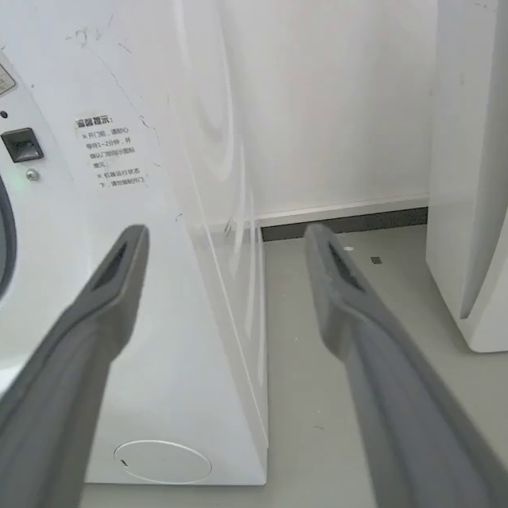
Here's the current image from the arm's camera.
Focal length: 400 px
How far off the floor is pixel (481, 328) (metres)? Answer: ~0.070 meters
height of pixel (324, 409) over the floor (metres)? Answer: ~0.000 meters
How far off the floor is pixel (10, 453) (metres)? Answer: ~0.505 meters
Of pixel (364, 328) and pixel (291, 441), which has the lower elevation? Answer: Pixel (291, 441)
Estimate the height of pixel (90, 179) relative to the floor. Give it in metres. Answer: ~0.459 meters
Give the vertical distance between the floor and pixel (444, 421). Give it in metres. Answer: ~0.489 meters
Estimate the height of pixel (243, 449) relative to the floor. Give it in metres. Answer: ~0.116 meters
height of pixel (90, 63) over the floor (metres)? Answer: ~0.527 meters
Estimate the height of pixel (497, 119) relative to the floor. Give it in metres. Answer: ~0.361 meters
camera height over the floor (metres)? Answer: ~0.556 meters
